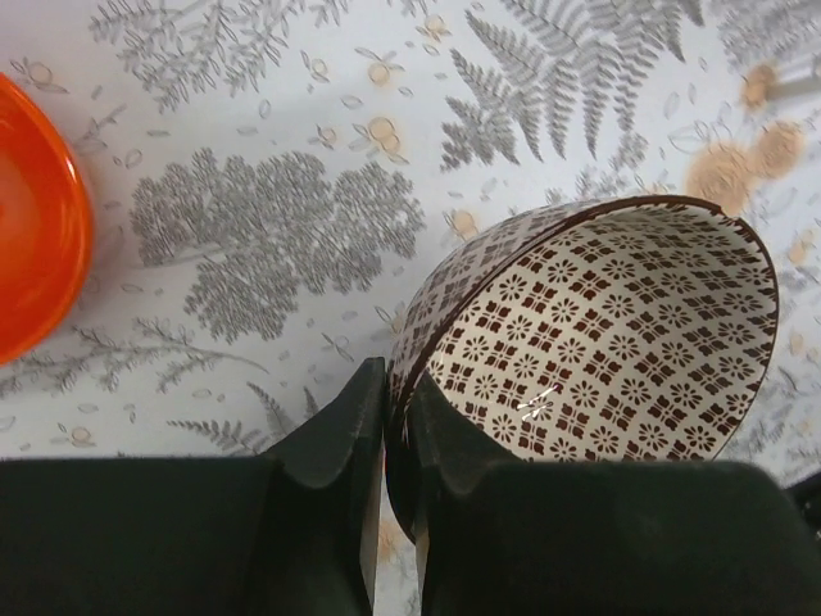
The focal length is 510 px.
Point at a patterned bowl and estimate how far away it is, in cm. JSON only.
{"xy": [592, 330], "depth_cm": 17.7}
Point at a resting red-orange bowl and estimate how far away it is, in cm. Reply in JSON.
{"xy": [46, 221], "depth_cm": 18.3}
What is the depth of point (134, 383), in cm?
23.7
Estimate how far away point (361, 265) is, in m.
0.247
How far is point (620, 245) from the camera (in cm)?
15.0
